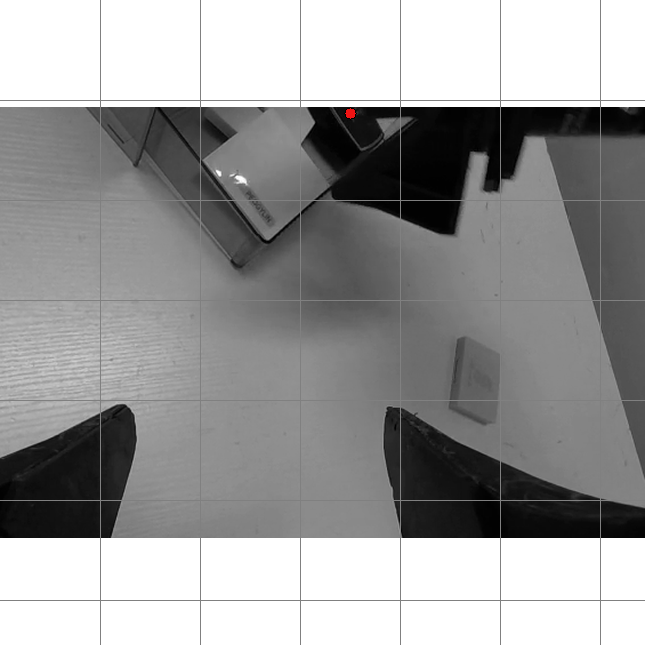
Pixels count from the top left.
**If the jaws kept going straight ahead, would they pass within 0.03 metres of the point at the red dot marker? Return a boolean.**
False

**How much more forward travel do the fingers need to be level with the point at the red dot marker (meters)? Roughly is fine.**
0.34 metres.

